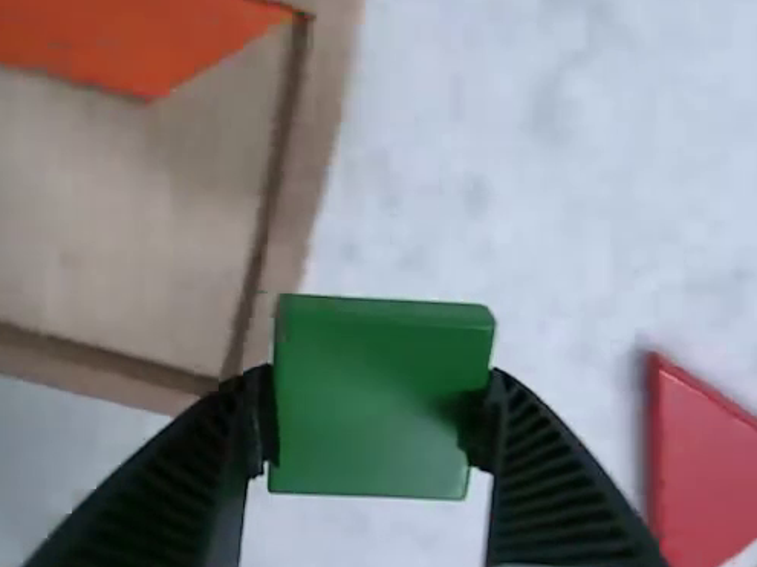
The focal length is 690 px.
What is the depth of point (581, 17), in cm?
13.8
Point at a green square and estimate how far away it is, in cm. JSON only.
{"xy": [380, 401], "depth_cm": 12.1}
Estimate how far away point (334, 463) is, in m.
0.127
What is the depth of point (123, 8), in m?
0.133
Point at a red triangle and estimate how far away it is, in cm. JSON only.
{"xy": [718, 469], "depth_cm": 18.5}
